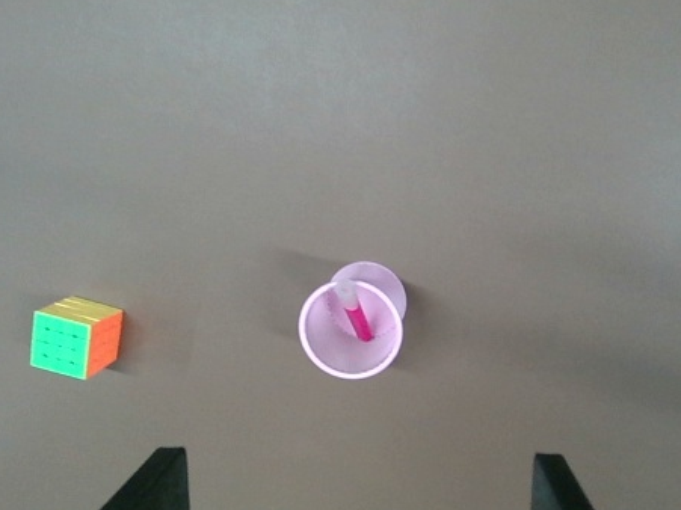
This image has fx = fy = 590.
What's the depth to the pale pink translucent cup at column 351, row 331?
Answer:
approx. 0.601 meters
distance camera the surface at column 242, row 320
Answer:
approx. 0.626 meters
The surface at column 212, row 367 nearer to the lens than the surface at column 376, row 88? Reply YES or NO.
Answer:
NO
